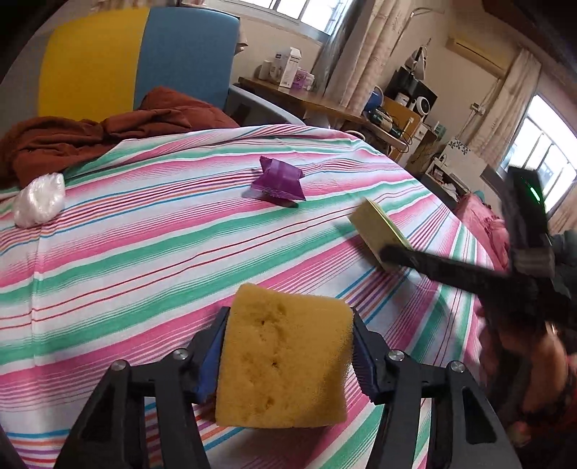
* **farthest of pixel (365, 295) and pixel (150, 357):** Pixel (365, 295).
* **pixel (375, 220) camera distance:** 7.8 inches.
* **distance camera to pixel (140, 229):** 5.7 inches.
